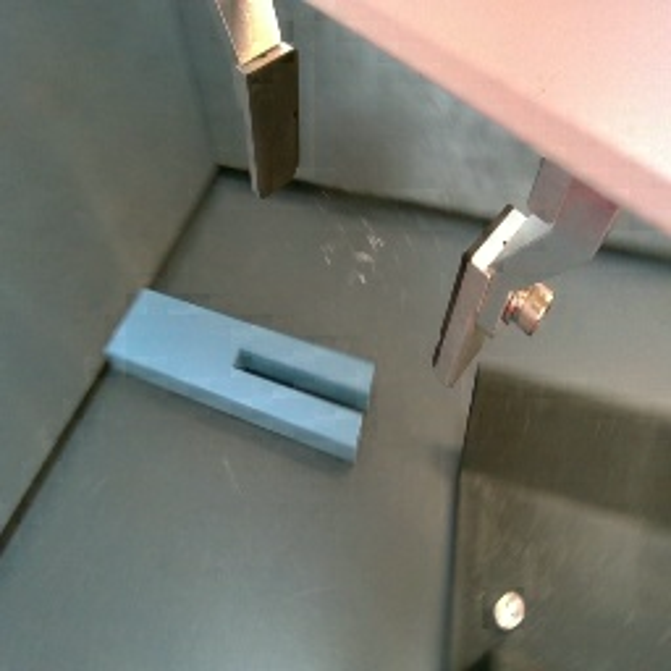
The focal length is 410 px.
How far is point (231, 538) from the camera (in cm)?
19.8
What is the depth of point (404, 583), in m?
0.186
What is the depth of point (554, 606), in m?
0.173
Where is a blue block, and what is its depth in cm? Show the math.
Pixel: (310, 394)
Endpoints: (121, 322), (359, 412)
Size in pixels = √((359 - 121)² + (412 - 322)²) = 254 px
Real size ≈ 14.7 cm
Distance = focal length · real size / size in pixels = 410 · 14.7 / 254 = 23.7 cm
